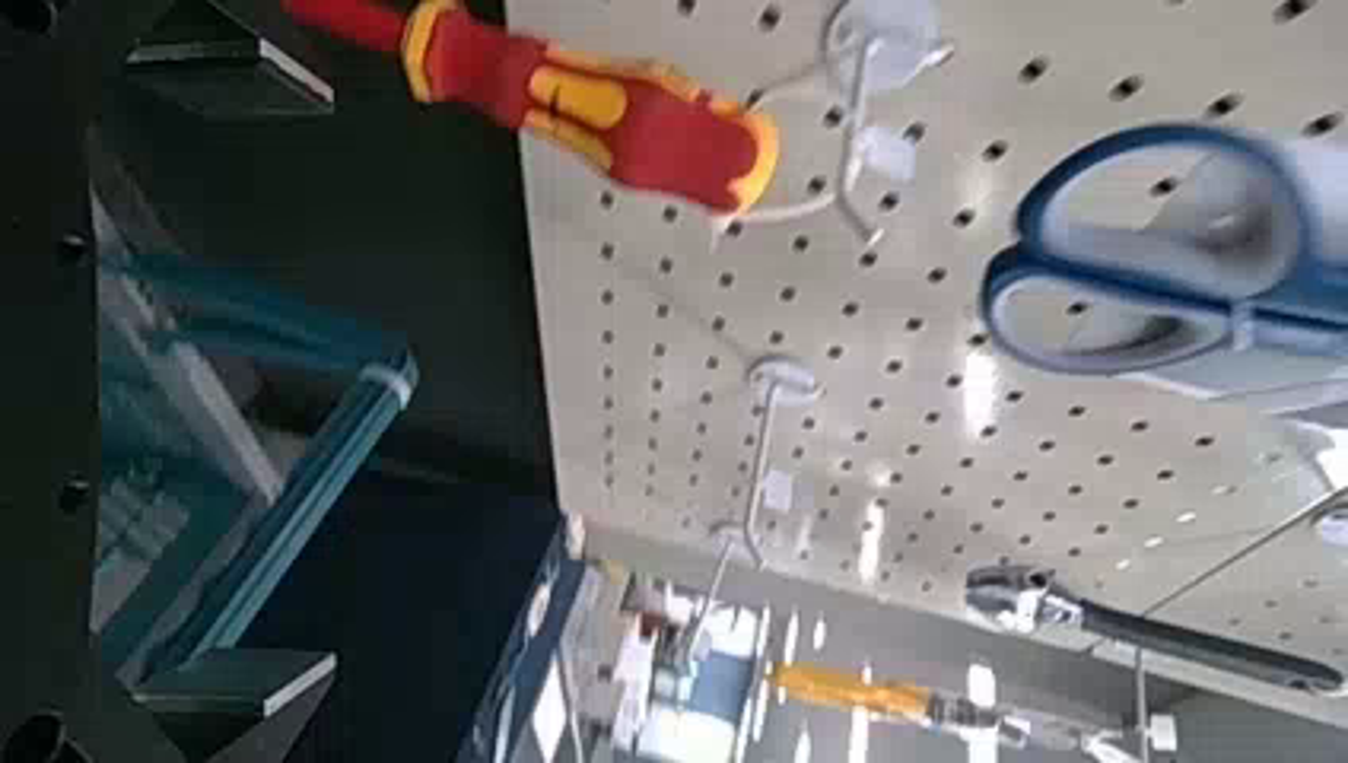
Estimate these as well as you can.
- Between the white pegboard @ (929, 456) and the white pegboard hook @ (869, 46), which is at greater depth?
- The white pegboard
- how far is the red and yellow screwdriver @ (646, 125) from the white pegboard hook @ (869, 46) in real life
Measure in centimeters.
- 9.3 cm
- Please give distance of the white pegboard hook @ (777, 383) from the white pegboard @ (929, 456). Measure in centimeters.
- 9.6 cm
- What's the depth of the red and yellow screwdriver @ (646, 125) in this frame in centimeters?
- 17.2 cm
